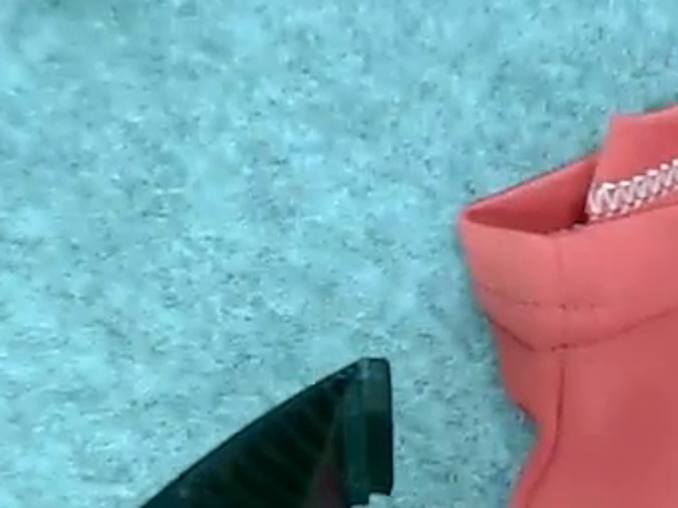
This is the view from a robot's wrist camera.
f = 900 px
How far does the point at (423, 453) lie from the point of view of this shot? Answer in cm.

About 16.8 cm

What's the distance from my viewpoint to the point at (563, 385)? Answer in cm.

About 14.3 cm

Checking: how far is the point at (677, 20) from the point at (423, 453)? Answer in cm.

About 8.8 cm

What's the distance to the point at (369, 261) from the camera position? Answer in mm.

About 154 mm

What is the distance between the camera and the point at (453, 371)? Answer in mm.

About 162 mm

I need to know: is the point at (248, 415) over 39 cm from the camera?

No

